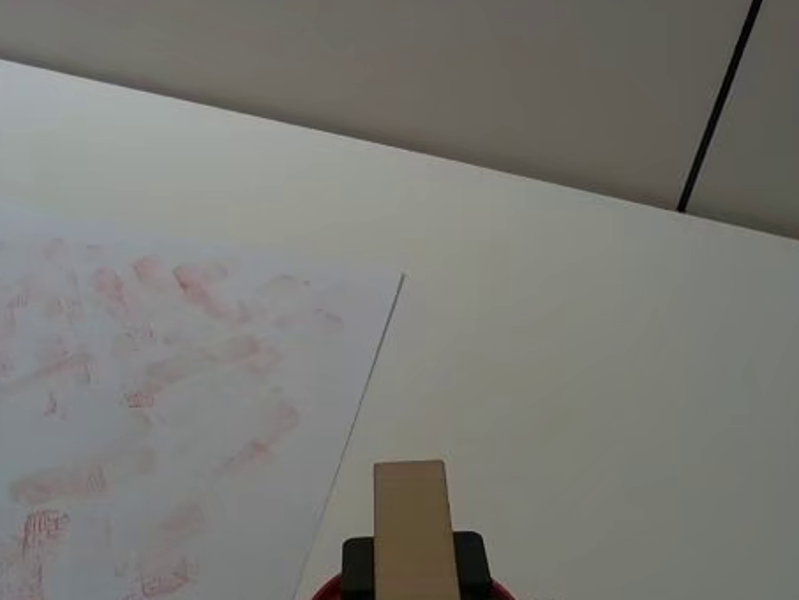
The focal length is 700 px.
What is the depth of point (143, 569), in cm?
19.1
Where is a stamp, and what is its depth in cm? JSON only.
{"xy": [413, 558], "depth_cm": 15.6}
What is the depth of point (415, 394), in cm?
25.2
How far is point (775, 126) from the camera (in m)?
0.34
